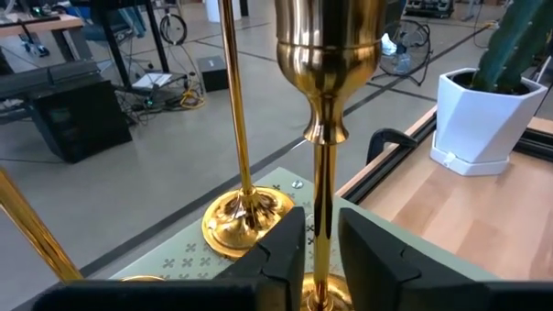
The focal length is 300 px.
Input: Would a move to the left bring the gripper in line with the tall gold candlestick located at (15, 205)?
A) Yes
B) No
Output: A
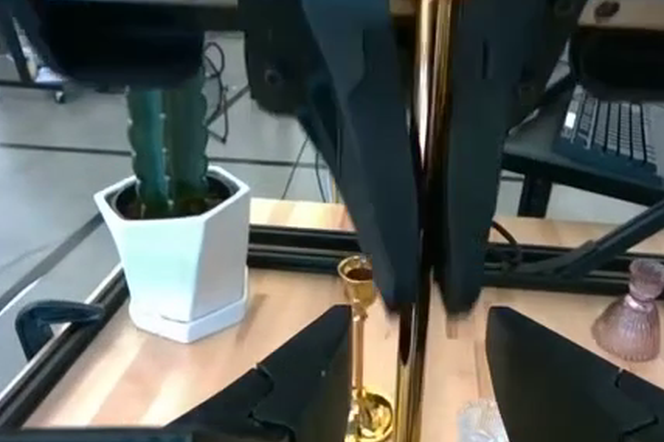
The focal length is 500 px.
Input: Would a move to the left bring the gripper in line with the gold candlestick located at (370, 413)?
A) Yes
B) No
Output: A
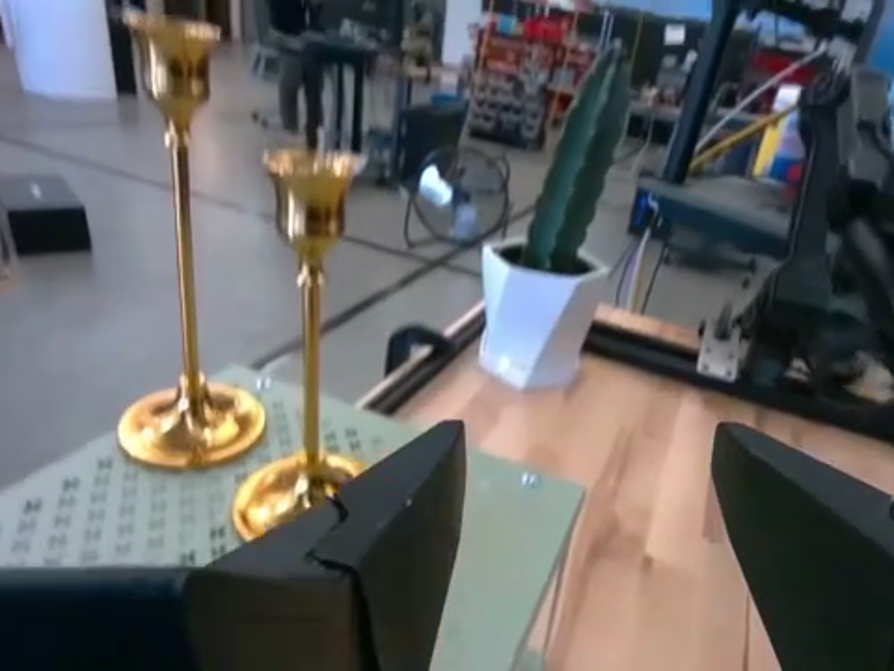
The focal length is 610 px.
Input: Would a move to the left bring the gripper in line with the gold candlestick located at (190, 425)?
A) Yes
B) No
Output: A
